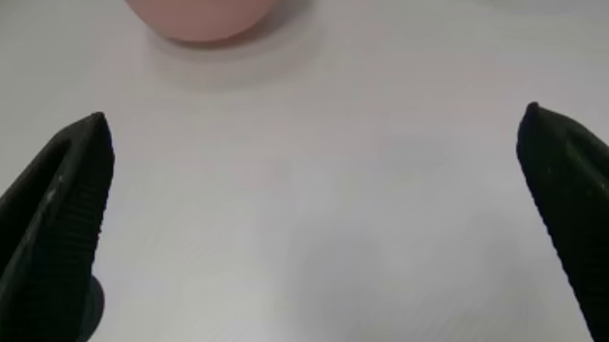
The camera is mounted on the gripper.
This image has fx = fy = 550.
Distance of pixel (222,82) from the lens in cm? Return JSON. Answer: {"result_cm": 41.7}
Which sits further from the lens, pixel (264,246) or pixel (482,70)? Return JSON. Answer: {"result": "pixel (482,70)"}
Camera-to-pixel (420,132) range in cm? Return JSON. Answer: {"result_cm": 36.4}
What's the z-distance of pixel (38,180) from the camera in cm? Return JSON. Answer: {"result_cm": 9.3}
i need the depth for pixel (222,112)
In cm, please. Return JSON. Answer: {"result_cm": 39.2}
